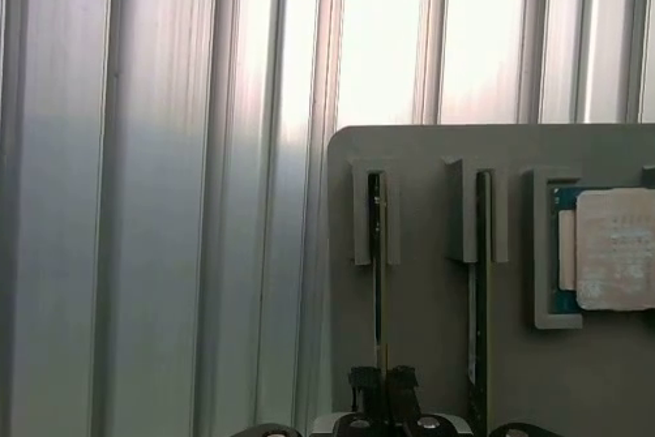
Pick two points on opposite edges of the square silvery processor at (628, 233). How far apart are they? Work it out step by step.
True size ≈ 4.3 cm
Opposite edges: (628, 188), (628, 309)
Apparent size = 309 - 188 = 121 px
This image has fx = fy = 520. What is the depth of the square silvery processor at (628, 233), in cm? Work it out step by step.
Depth = focal length * true size / apparent size = 520 * 4.3 / 121 = 18.5 cm
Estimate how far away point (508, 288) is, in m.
0.190
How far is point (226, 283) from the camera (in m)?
0.201
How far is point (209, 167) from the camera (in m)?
0.200
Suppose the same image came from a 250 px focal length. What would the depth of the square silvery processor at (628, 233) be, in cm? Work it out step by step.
Depth = focal length * true size / apparent size = 250 * 4.3 / 121 = 8.9 cm
